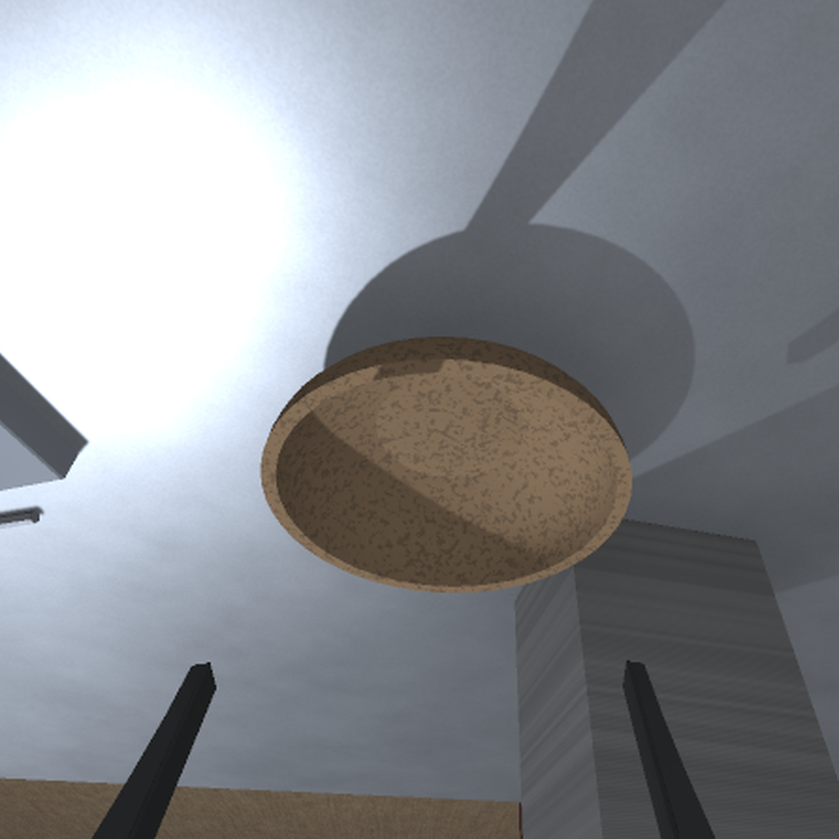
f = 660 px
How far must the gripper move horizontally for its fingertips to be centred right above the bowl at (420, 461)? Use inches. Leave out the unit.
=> 0.5
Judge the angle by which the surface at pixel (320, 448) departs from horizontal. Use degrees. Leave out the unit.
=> 39
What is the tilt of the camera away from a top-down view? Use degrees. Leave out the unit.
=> 46
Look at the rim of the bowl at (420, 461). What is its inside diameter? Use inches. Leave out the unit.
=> 3.1
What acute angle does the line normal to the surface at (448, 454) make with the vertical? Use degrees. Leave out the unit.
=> 0
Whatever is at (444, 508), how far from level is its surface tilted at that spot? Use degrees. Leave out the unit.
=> 31
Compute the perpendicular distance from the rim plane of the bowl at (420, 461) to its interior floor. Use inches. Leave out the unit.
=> 0.9
